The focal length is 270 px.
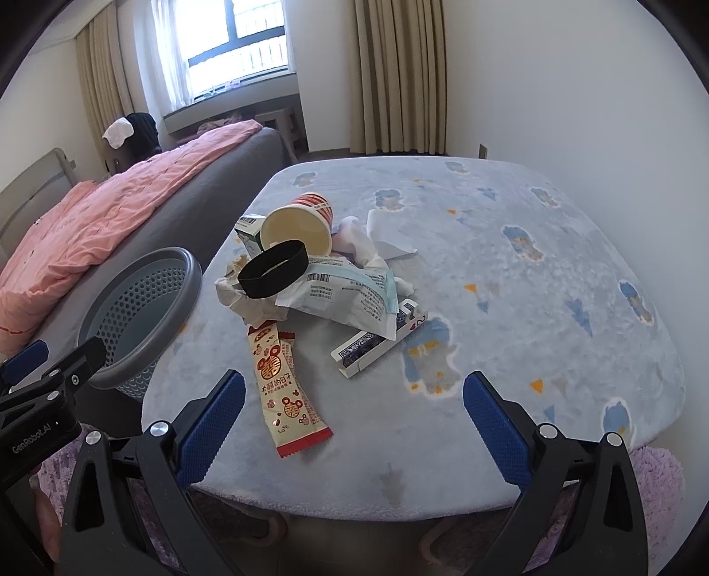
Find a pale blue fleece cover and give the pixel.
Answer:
[510,284]

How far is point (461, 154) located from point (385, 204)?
141.6cm

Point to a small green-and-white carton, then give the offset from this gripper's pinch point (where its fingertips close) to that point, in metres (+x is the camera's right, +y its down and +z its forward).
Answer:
(248,231), offset (-0.113, -0.105, 0.135)

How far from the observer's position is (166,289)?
1.425ft

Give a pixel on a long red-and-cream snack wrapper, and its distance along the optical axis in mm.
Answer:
(284, 390), 193 mm

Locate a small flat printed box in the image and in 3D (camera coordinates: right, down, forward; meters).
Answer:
(377, 341), at (0.019, 0.039, 0.235)

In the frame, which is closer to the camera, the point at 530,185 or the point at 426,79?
the point at 530,185

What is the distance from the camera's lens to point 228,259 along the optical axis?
0.367m

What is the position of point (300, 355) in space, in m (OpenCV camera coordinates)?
(-0.052, 0.055, 0.249)

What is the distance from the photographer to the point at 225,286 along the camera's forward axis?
0.698 ft

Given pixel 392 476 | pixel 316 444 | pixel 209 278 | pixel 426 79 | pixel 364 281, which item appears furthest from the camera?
pixel 426 79

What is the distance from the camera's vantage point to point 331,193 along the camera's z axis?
1.578 ft

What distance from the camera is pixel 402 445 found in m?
0.183

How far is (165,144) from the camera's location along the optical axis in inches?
72.85

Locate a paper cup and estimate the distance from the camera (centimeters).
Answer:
(301, 226), 24.8 centimeters

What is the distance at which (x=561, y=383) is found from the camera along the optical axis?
0.194m

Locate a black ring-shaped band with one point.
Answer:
[273, 268]

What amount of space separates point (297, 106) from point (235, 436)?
238.5 cm

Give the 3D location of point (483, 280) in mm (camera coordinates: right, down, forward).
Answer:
(150, -19, 295)

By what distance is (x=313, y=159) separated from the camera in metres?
1.893

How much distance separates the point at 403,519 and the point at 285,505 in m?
0.088

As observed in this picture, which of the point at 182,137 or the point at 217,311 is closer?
the point at 217,311

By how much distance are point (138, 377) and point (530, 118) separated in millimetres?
1237
